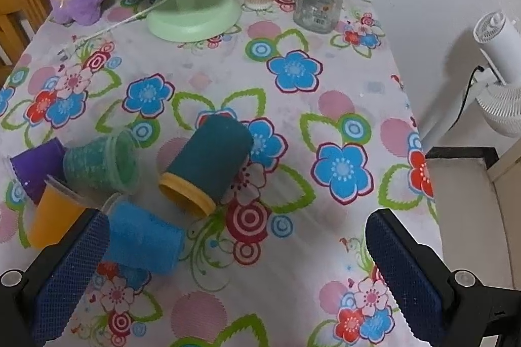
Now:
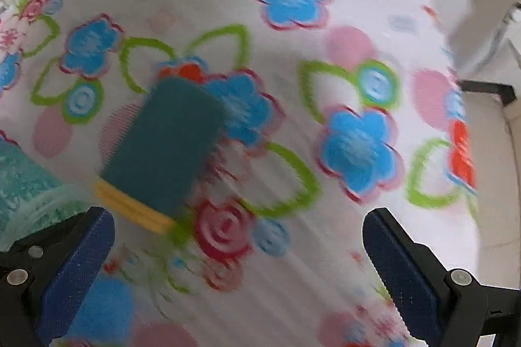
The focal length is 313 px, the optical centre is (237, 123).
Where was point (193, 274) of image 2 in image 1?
[224, 252]
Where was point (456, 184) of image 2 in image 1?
[417, 194]
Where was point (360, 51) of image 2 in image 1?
[343, 107]
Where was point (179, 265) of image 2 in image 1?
[214, 246]
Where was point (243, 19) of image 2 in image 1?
[261, 85]
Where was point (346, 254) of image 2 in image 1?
[335, 239]
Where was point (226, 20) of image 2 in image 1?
[249, 85]
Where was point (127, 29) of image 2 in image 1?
[176, 86]
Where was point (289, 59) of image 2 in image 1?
[293, 112]
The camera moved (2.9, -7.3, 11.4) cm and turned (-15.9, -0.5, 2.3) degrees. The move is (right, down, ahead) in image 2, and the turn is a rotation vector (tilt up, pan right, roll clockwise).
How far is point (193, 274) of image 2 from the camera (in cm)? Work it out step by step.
In image 1: (224, 252)
Lens distortion: too large to triangulate
Depth ≈ 22.8 cm
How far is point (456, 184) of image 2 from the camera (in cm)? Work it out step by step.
In image 1: (417, 194)
Lens distortion: too large to triangulate
Depth ≈ 23.7 cm
